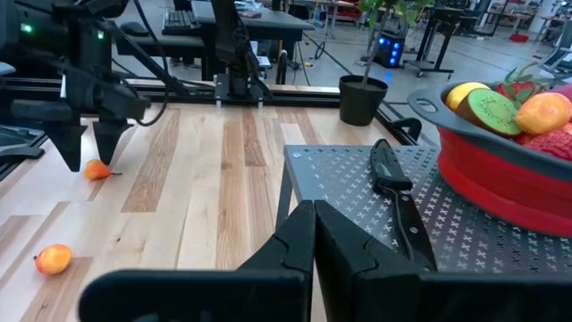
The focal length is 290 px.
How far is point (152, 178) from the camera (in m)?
0.471
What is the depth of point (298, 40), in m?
1.188
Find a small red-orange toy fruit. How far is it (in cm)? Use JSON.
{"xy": [52, 258], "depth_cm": 30.3}
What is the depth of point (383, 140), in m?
0.346
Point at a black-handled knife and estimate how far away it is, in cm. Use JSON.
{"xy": [391, 182], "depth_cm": 26.4}
